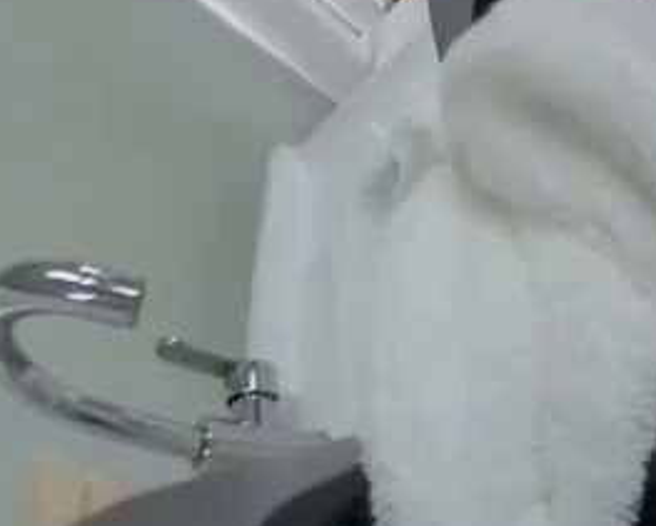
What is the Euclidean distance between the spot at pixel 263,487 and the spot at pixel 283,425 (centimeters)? 27.3 cm
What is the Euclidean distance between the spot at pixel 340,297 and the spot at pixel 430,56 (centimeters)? 36.1 cm
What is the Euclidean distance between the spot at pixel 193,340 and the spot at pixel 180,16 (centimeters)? 86.5 cm
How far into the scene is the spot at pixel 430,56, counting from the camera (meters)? 0.480 m
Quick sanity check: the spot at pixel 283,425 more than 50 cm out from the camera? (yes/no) no
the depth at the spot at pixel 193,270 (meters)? 0.614 m
